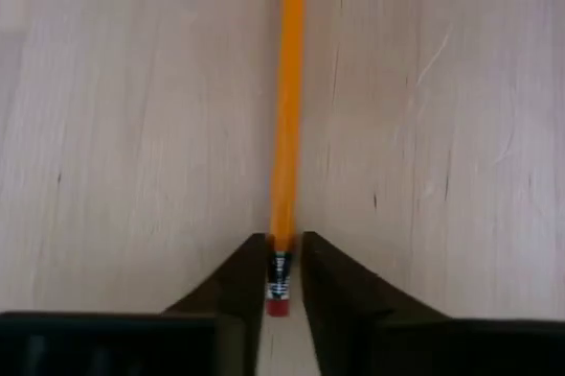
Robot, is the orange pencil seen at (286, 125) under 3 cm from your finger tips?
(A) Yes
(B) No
B
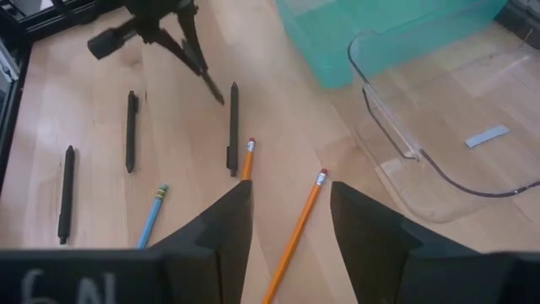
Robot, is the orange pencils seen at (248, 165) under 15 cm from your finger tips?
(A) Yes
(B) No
B
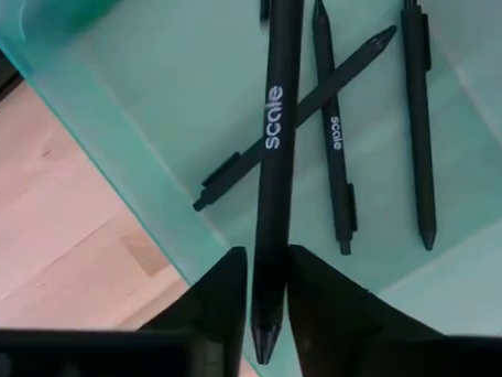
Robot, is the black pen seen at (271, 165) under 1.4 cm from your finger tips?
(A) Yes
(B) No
B
